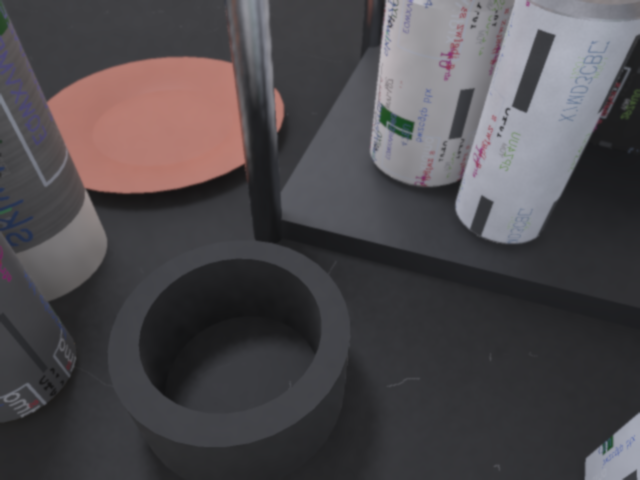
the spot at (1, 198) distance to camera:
0.217 m.
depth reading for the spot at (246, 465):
0.182 m.
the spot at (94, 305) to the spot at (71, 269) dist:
0.024 m.
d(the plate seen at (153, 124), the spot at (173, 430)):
0.280 m.
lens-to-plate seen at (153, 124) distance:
0.383 m.
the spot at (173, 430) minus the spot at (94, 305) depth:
-0.095 m.
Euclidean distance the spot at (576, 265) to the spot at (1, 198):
0.296 m.
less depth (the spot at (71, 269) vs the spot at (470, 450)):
The spot at (470, 450).
